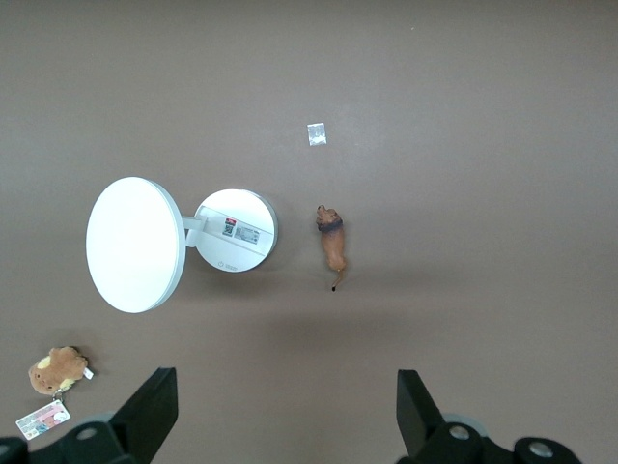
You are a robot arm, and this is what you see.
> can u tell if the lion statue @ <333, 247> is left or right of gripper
right
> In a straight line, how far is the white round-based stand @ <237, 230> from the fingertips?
~38.5 centimeters
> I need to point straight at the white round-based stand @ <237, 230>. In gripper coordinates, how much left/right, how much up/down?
left: 9.7 centimeters and up: 3.8 centimeters
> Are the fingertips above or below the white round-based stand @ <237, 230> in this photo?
below
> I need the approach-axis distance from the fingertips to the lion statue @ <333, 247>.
~34.1 centimeters
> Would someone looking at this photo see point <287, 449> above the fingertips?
no
